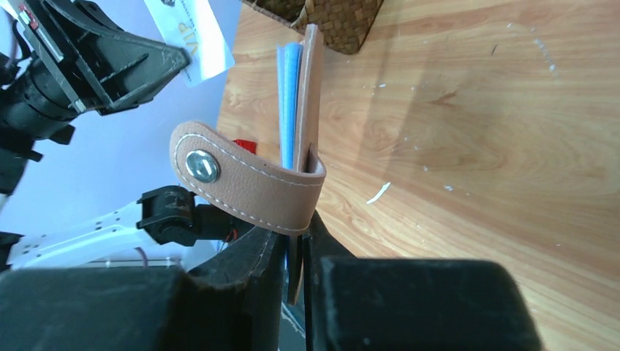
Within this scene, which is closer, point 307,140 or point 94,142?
point 307,140

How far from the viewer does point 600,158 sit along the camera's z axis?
0.17m

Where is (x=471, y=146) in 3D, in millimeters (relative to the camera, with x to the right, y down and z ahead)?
(119, -20, 226)

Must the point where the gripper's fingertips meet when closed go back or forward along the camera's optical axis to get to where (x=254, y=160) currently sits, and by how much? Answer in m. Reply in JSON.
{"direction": "back", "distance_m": 0.066}

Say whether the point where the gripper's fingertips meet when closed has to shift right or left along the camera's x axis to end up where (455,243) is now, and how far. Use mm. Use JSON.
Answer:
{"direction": "right", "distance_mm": 114}

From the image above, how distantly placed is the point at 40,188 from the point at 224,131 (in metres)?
0.41

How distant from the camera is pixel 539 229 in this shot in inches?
7.29

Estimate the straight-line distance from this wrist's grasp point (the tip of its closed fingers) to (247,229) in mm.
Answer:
393

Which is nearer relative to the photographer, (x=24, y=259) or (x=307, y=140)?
(x=307, y=140)

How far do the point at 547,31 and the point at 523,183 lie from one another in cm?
9.6

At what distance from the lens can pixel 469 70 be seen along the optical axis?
9.25 inches

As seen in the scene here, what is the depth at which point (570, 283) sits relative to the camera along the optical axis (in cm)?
17.0

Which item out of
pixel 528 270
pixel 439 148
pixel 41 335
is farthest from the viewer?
pixel 439 148

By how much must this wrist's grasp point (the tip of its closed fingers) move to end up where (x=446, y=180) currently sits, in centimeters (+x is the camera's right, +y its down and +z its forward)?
(11.3, -1.3, 9.0)

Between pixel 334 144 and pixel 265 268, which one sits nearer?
pixel 265 268

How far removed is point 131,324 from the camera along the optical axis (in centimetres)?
3.1

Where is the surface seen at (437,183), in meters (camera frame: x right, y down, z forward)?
(0.102, 0.008, 0.245)

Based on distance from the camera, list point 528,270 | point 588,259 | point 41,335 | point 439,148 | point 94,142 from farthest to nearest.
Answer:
point 94,142 → point 439,148 → point 528,270 → point 588,259 → point 41,335

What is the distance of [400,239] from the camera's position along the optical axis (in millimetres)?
268

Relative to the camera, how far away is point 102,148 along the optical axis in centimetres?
69.9

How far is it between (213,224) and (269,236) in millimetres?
449

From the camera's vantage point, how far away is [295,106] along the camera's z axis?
0.10 m

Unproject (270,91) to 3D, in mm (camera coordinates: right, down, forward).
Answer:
(-61, -137, 523)

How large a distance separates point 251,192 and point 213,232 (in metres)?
0.47

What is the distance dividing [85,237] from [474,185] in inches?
20.60

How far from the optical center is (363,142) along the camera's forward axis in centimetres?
32.1

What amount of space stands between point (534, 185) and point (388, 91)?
0.15m
